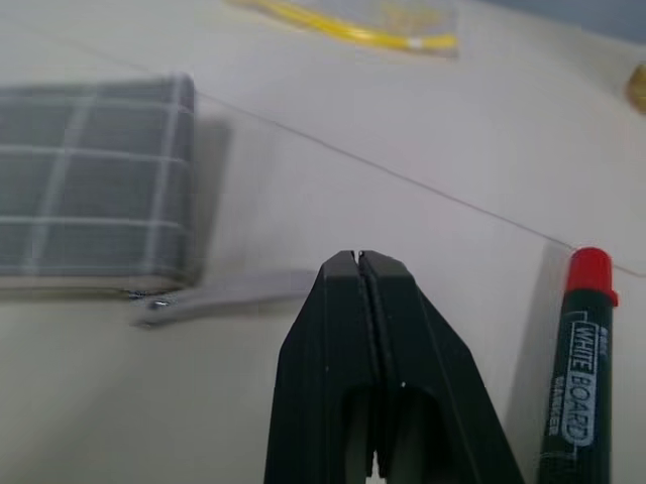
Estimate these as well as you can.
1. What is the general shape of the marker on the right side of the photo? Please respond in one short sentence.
The marker is long and cylindrical.
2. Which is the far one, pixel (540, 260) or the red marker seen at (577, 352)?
pixel (540, 260)
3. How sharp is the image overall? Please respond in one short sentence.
The image is somewhat blurry, with soft edges on many of the objects.
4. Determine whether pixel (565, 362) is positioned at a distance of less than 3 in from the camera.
no
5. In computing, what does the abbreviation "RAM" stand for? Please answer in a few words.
Random access memory
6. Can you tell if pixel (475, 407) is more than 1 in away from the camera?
yes
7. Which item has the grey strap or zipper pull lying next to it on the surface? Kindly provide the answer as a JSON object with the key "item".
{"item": "plaid pouch"}
